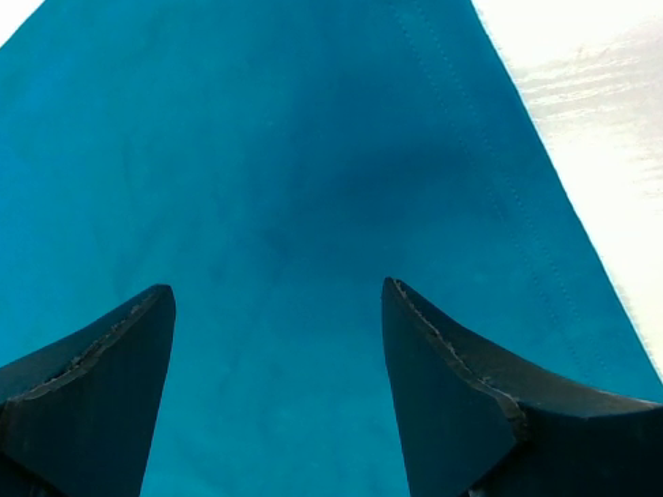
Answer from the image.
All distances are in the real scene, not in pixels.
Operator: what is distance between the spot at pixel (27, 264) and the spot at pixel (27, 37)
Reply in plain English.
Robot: A string stretched from the spot at pixel (27, 264) to the spot at pixel (27, 37) would measure 3.5 in.
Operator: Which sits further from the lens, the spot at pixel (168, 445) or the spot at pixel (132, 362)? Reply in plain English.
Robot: Between the spot at pixel (168, 445) and the spot at pixel (132, 362), the one that lies farther from the camera is the spot at pixel (168, 445).
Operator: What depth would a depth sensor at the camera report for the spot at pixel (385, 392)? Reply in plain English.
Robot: The camera sees the spot at pixel (385, 392) at a depth of 8.3 in.
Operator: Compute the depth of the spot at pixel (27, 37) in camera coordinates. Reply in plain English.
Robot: From where the picture was taken, the spot at pixel (27, 37) is about 6.8 in away.
